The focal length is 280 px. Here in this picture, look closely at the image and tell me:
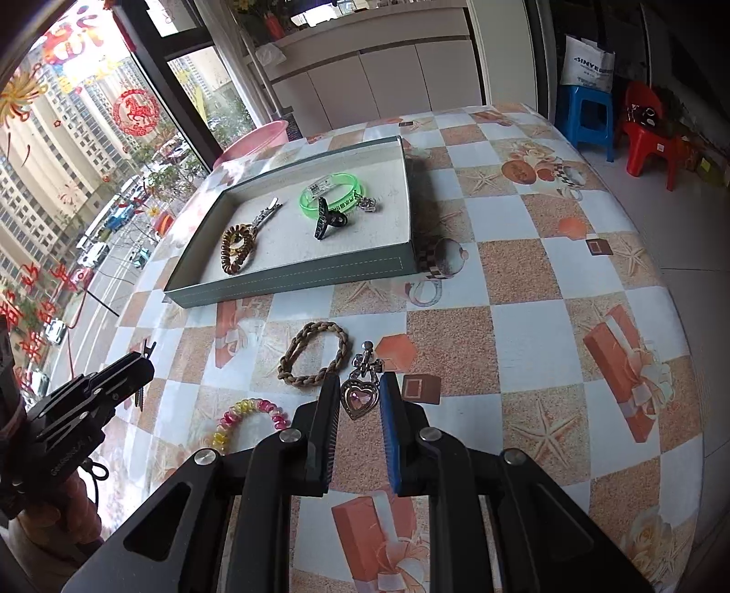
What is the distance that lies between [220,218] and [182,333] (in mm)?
197

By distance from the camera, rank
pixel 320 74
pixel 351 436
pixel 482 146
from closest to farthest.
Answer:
pixel 351 436, pixel 482 146, pixel 320 74

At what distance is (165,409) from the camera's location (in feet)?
0.762

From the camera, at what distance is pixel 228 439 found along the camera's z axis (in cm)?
19.6

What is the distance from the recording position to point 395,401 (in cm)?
9.2

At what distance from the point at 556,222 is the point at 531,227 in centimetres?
3.1

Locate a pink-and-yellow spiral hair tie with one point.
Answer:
(248,418)

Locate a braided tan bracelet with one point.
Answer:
(313, 353)

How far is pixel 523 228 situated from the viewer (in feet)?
0.712

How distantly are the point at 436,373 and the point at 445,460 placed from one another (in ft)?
0.395

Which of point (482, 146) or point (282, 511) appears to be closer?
point (282, 511)

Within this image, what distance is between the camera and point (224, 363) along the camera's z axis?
0.240 m

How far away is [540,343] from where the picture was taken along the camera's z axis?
0.163m

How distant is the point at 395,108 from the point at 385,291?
4.881 feet

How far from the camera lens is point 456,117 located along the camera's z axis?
0.371m

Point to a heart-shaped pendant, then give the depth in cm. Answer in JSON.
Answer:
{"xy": [360, 398], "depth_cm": 12.5}

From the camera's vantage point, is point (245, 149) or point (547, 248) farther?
point (245, 149)

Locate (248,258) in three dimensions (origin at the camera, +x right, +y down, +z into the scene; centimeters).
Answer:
(-12.8, -6.2, 30.8)

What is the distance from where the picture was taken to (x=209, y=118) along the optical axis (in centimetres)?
102.4

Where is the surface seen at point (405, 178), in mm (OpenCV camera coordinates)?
(48, -132, 253)
